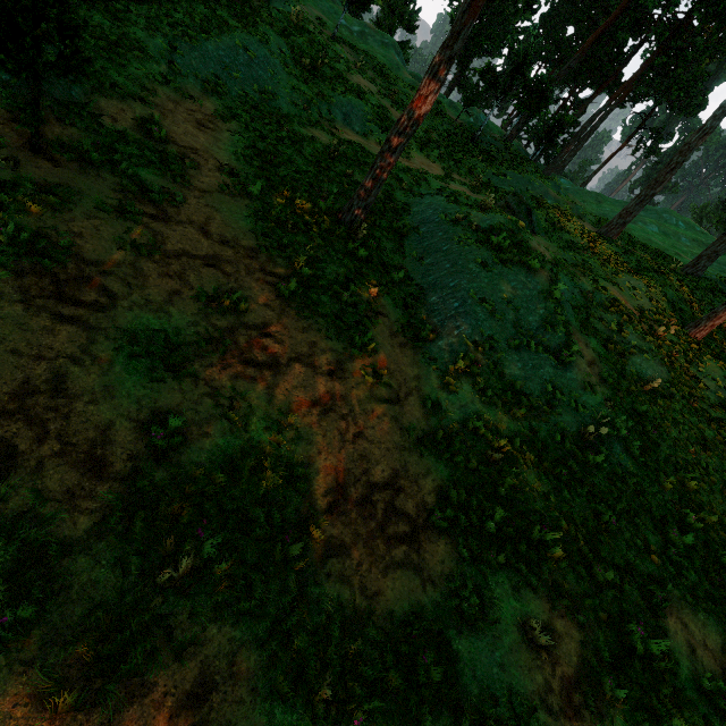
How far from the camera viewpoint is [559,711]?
5406 millimetres

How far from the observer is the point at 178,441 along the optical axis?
529 centimetres

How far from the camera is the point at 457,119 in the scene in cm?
3234

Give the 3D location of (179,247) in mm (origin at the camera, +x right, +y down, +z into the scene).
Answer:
(-4030, -2533, 7984)

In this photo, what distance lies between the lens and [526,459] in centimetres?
874

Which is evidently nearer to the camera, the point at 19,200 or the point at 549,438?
the point at 19,200

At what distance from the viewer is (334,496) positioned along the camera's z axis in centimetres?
634

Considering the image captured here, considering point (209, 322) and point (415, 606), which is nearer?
point (415, 606)

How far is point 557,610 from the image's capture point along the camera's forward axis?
6539 mm

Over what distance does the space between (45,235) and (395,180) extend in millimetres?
13582

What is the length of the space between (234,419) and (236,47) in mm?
16208

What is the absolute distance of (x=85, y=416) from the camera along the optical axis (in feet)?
16.3

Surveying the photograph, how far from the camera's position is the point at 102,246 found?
6.79m

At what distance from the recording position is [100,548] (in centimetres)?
423

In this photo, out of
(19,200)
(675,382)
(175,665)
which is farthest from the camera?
(675,382)

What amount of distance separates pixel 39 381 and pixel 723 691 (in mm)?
12556

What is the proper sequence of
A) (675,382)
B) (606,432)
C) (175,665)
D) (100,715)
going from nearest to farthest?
1. (100,715)
2. (175,665)
3. (606,432)
4. (675,382)

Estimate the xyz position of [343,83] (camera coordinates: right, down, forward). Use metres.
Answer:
(-1.04, -14.70, 19.08)

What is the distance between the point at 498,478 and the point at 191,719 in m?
6.65

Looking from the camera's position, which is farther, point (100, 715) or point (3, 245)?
point (3, 245)

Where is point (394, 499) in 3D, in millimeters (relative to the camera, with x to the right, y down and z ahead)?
(596, 2609, 6930)

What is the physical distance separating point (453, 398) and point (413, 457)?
226 centimetres

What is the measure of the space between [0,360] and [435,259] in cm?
1132
